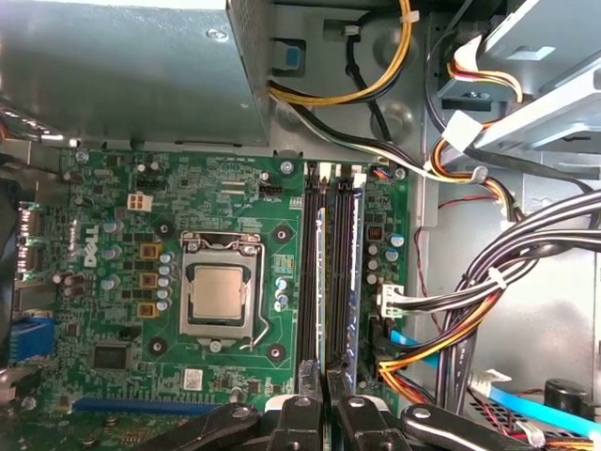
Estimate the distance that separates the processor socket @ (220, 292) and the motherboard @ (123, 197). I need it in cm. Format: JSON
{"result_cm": 8.8}

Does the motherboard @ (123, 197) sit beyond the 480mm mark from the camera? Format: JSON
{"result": false}

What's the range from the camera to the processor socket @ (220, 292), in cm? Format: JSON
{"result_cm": 23.1}

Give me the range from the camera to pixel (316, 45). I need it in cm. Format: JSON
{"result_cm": 25.3}

